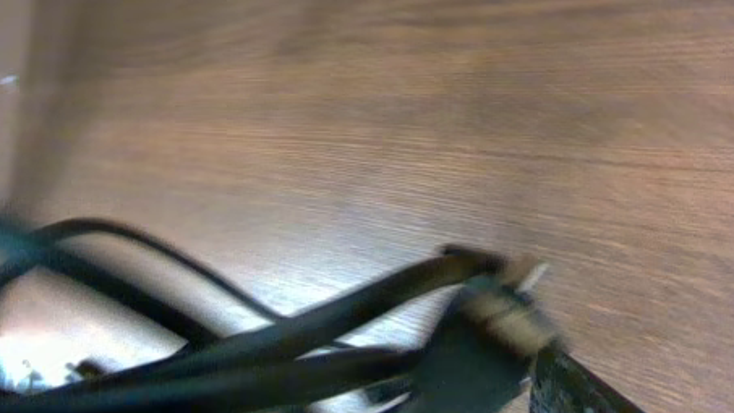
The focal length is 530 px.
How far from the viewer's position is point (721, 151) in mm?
201

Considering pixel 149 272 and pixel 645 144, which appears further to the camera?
pixel 149 272

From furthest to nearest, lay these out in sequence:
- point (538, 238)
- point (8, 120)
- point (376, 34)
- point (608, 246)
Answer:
point (8, 120) > point (376, 34) > point (538, 238) > point (608, 246)

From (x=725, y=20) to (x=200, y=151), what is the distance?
0.39 meters

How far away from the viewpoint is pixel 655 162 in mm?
217

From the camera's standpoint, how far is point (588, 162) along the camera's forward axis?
0.774 feet

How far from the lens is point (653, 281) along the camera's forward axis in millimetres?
217

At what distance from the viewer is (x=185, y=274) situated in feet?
1.53

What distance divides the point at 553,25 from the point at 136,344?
1.535 ft

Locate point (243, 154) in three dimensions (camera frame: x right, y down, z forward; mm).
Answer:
(-97, -41, 416)

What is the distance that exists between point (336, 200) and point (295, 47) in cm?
12.1

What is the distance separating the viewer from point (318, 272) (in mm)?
353

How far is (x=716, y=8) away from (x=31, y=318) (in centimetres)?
82.6

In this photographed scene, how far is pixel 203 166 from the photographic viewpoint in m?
0.45

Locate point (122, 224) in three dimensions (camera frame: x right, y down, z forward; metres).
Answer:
(-0.255, 0.018, 0.555)

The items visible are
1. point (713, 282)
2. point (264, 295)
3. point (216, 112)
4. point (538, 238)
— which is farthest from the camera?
point (216, 112)

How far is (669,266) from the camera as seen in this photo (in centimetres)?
21.3

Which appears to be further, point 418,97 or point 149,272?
point 149,272

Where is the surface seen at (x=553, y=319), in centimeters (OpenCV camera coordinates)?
(8.7, 5.2, 24.5)

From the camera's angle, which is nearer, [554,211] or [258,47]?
[554,211]

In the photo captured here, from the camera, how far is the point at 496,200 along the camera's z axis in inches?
10.49

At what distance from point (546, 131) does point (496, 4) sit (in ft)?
0.25

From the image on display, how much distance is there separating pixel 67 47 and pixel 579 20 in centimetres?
69.4
